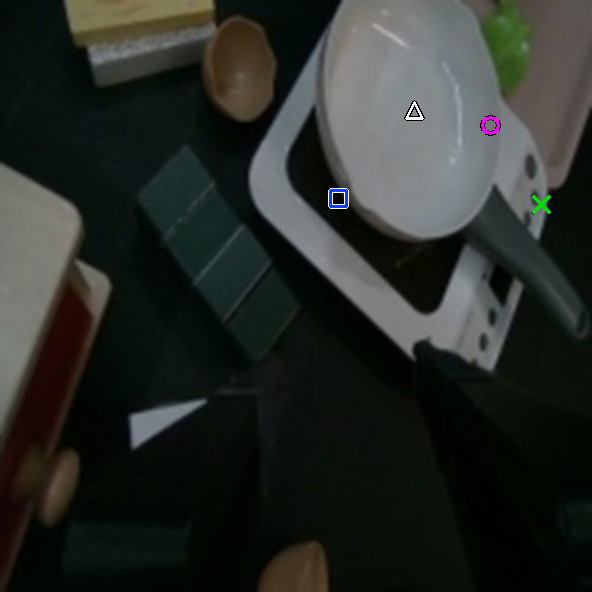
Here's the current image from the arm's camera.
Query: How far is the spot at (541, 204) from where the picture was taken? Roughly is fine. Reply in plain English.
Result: Relative to the camera, the spot at (541, 204) sits at a depth of 0.33 m.
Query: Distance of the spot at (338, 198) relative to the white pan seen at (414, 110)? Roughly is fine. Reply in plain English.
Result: distance from the white pan seen at (414, 110) to the spot at (338, 198) is roughly 0.06 m
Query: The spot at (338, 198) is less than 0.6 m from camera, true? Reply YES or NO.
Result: YES
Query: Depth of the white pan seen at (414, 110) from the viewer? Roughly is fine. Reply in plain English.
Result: The camera is separated from the white pan seen at (414, 110) by 0.28 m.
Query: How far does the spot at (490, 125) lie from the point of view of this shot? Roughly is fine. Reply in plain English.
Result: The camera sees the spot at (490, 125) at a depth of 0.28 m.
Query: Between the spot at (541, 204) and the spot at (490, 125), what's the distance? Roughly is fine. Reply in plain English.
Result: Going straight from the spot at (541, 204) to the spot at (490, 125) covers 0.08 m.
